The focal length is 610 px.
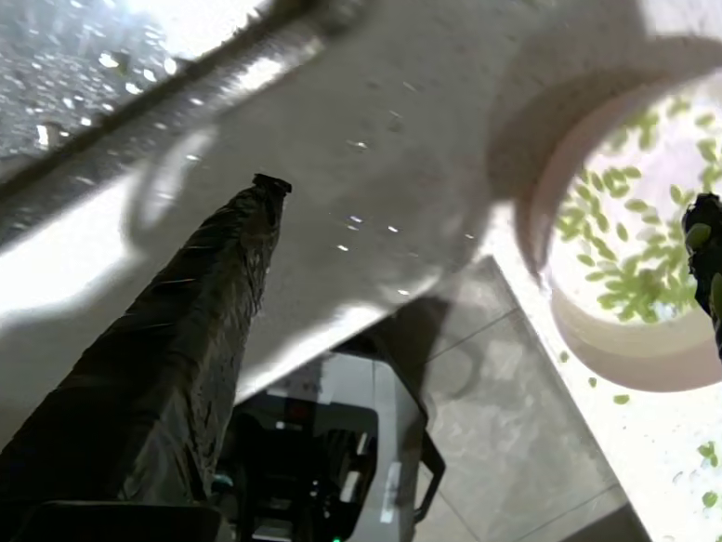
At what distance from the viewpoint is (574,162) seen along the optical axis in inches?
8.91

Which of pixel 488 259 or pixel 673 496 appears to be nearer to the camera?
pixel 488 259

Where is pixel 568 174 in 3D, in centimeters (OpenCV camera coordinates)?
(8.0, -3.7, 22.7)

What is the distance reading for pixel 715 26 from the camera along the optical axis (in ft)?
0.742

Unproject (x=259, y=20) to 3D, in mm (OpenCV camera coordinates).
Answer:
(-34, -85, 207)

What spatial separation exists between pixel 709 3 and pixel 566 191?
0.094 meters

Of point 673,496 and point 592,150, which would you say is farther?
point 673,496

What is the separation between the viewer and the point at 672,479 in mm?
328

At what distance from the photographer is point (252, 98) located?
217 millimetres

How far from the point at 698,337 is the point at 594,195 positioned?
0.091 metres

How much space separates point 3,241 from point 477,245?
177 millimetres

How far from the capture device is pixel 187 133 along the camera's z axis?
21.9 cm

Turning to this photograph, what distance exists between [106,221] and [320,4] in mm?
108

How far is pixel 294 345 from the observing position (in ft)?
0.852

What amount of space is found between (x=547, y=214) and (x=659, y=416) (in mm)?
148

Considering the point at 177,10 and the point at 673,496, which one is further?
the point at 673,496

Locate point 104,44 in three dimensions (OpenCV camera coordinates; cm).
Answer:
(-8.4, -7.5, 20.8)

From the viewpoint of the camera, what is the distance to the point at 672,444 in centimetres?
31.6

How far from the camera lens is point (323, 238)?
0.791 ft

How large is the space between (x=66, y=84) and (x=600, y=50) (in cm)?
19.3

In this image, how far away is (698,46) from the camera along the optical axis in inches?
9.02
